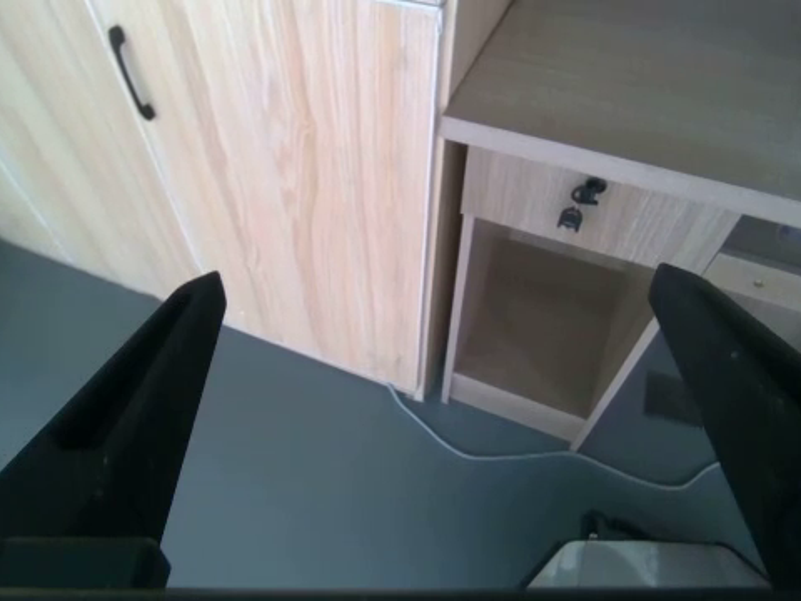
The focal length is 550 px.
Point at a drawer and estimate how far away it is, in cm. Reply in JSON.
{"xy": [648, 227], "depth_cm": 61.8}
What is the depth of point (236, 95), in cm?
67.6
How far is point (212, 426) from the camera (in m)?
1.15
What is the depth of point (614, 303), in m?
1.13
